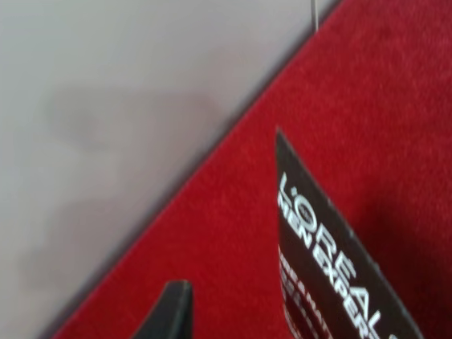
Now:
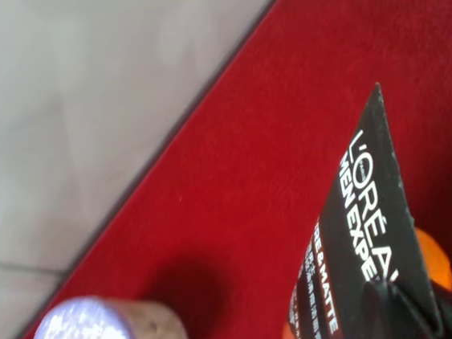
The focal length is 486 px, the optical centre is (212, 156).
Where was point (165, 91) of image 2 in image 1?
[48, 241]
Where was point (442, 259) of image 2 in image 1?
out of view
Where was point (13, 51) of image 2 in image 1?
out of view
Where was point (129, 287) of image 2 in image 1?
out of view
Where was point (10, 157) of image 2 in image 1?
out of view
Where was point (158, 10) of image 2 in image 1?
[19, 110]
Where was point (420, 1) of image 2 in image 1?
[451, 120]
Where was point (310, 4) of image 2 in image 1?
[290, 119]
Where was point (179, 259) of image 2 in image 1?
out of view
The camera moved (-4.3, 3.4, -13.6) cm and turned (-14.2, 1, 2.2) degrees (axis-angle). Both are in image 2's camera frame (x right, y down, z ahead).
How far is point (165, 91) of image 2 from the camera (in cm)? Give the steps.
Match in image 1: (48, 241)
Lens distortion: small
With the camera's turn undone = (48, 241) rotated by (14.2, -1, -2.2) degrees = (42, 126)
Shift in x = 42 - 165 = -123 px
Pixels from centre = 42 - 212 = -170 px
Depth = (focal length * move right - pixels from centre * move ahead) / shift = (486 * (-4.3) - (-170) * (-13.6)) / (-123) = (-2089.8 - 2312) / (-123) = -4401.8 / (-123) = 35.8 cm
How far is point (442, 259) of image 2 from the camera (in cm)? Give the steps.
Match in image 1: out of view, so can't triangulate
Depth: about 28.3 cm
